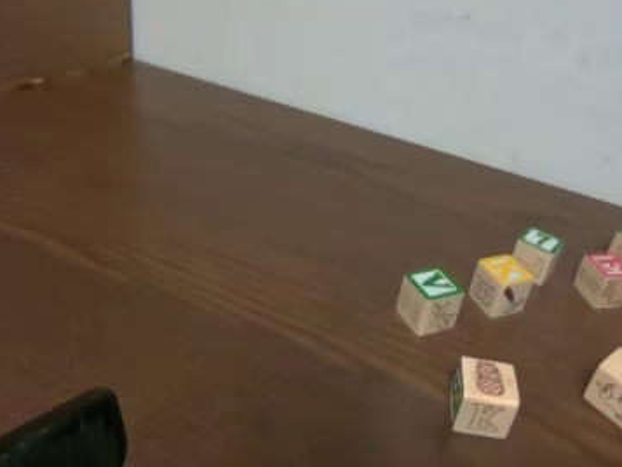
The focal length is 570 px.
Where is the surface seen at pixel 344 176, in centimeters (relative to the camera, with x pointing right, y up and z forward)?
(3.3, 5.4, 54.1)

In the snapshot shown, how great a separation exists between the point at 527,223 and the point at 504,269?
0.143 metres

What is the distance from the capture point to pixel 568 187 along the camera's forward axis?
57.6cm

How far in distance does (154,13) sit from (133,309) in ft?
1.553

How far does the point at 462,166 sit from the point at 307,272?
10.50 inches

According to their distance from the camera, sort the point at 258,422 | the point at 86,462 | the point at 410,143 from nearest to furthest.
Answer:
the point at 86,462, the point at 258,422, the point at 410,143

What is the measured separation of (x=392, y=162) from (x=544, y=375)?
0.973 ft

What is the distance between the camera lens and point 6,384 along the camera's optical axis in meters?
0.307

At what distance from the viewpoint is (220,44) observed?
68.7cm

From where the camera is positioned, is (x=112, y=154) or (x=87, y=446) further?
(x=112, y=154)

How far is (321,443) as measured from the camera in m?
0.290

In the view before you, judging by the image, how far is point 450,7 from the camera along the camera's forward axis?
1.811 feet

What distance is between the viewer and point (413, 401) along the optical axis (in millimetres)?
317

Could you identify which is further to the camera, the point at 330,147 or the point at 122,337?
the point at 330,147

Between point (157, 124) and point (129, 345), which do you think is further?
point (157, 124)

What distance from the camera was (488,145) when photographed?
0.596 metres

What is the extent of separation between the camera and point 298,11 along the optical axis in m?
0.625

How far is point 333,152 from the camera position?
23.03 inches

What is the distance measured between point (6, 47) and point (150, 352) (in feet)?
1.378

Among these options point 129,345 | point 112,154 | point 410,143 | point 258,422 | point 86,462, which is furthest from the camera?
point 410,143

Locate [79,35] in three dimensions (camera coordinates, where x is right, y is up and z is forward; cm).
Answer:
(-25.5, 22.2, 66.9)

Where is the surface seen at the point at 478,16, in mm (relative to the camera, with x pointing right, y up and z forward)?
(167, 217, 544)

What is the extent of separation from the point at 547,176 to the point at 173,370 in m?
0.440
